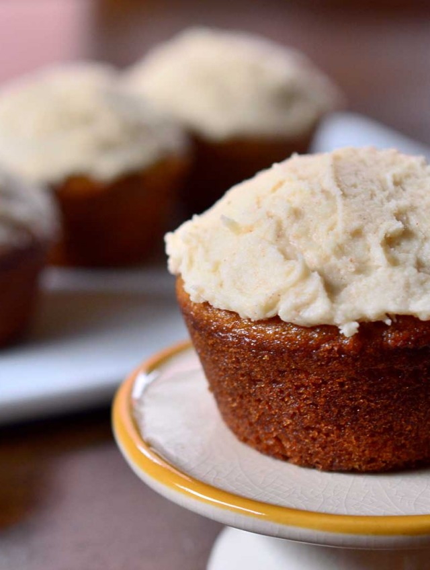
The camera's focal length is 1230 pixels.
1. what's the real distance the background cupcake at (233, 103) to the golden brown cupcake base at (115, 215)
In m, please. Round it.
0.07
2. Give me the range from the camera to the background cupcake at (233, 103). In m, please. Round it.
0.45
3. quick q: the point at (100, 279) under 0.29 m from the cam?
No
4. Find the real distance, not the image one, between the point at (100, 279) and the point at (87, 341). In m, please. Round it.
0.06
5. Which is closer to the camera if you compare the golden brown cupcake base at (115, 215) and the point at (40, 455)?
point at (40, 455)
6. For this image, determine the depth of the point at (11, 444). In m, please. Round it.
0.32
7. Let me know the depth of the point at (87, 341). In m, please. Round it.
0.36
